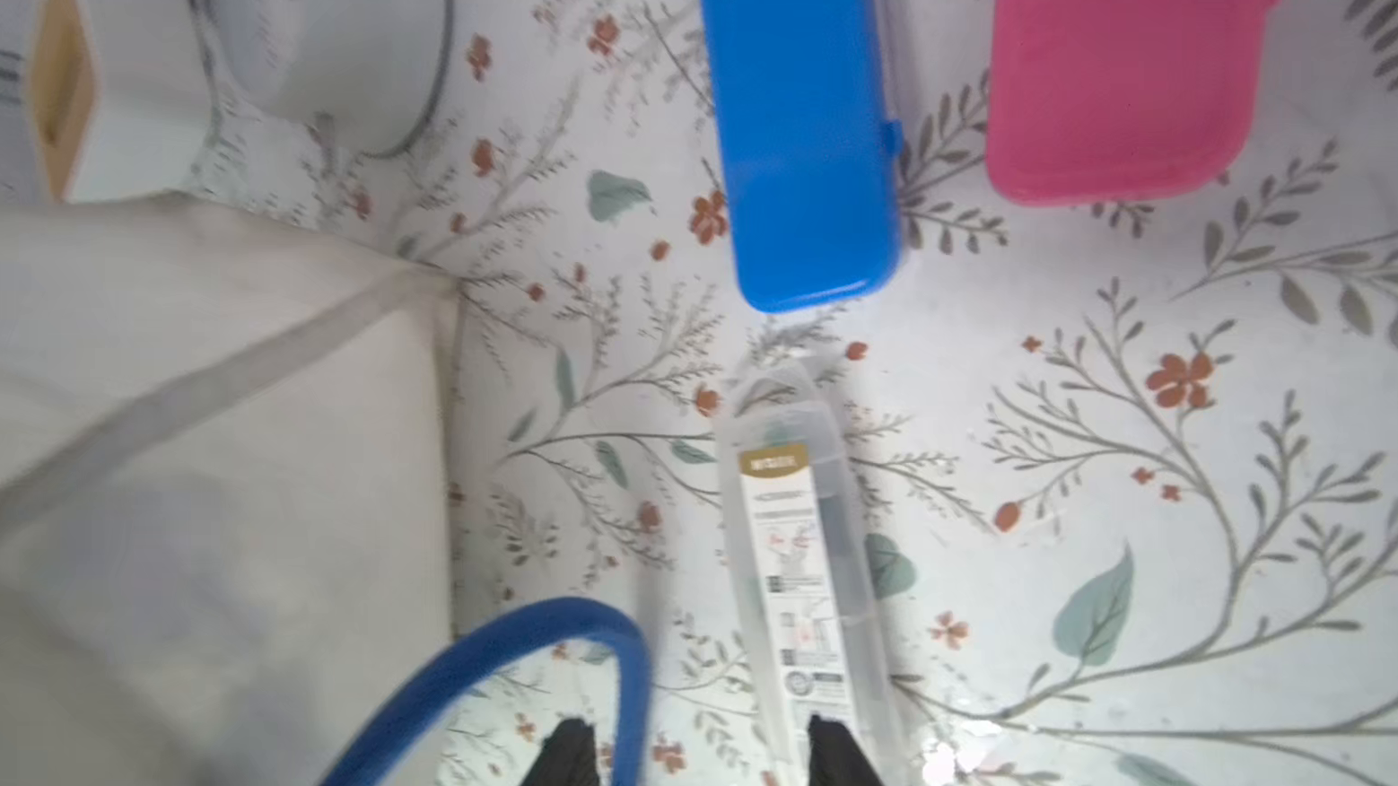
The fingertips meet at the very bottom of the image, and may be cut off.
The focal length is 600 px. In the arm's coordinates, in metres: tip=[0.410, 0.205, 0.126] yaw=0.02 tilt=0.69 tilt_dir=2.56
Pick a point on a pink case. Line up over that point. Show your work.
Pink case: at (1133, 46)
Spot straight below the gripper: (909, 563)
Offset right in the picture ~ 0.049 m
Offset up in the picture ~ 0.124 m
Picture right, in the arm's axes = (cos(yaw), sin(yaw)) = (cos(0.02), sin(0.02)) = (1.000, 0.020)
Picture up, in the arm's axes = (-sin(yaw), cos(yaw)) = (-0.020, 1.000)
Move = offset right * picture right + offset up * picture up = 0.049 * (1.000, 0.020) + 0.124 * (-0.020, 1.000) = (0.047, 0.125) m
Goal = tip + move = (0.410, 0.205) + (0.047, 0.125) = (0.457, 0.330) m
Length of the move = sqrt(0.047**2 + 0.125**2) = 0.134 m
Lined up before moving (within 0.02 m)? 0.134 >= 0.02, so no
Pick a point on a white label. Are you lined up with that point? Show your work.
White label: at (798, 562)
Spot straight below the gripper: (909, 563)
Offset right in the picture ~ -0.029 m
Offset up in the picture ~ 0.001 m
Picture right, in the arm's axes = (cos(yaw), sin(yaw)) = (cos(0.02), sin(0.02)) = (1.000, 0.020)
Picture up, in the arm's axes = (-sin(yaw), cos(yaw)) = (-0.020, 1.000)
Move = offset right * picture right + offset up * picture up = -0.029 * (1.000, 0.020) + 0.001 * (-0.020, 1.000) = (-0.029, 0.000) m
Goal = tip + move = (0.410, 0.205) + (-0.029, 0.000) = (0.381, 0.205) m
Length of the move = sqrt((-0.029)**2 + 0.000**2) = 0.029 m
Lined up (within 0.02 m)? 0.029 >= 0.02, so no
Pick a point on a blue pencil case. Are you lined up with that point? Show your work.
Blue pencil case: at (806, 95)
Spot straight below the gripper: (909, 563)
Offset right in the picture ~ -0.028 m
Offset up in the picture ~ 0.131 m
Picture right, in the arm's axes = (cos(yaw), sin(yaw)) = (cos(0.02), sin(0.02)) = (1.000, 0.020)
Picture up, in the arm's axes = (-sin(yaw), cos(yaw)) = (-0.020, 1.000)
Move = offset right * picture right + offset up * picture up = -0.028 * (1.000, 0.020) + 0.131 * (-0.020, 1.000) = (-0.031, 0.130) m
Goal = tip + move = (0.410, 0.205) + (-0.031, 0.130) = (0.379, 0.335) m
Length of the move = sqrt((-0.031)**2 + 0.130**2) = 0.134 m
Lined up (within 0.02 m)? 0.134 >= 0.02, so no
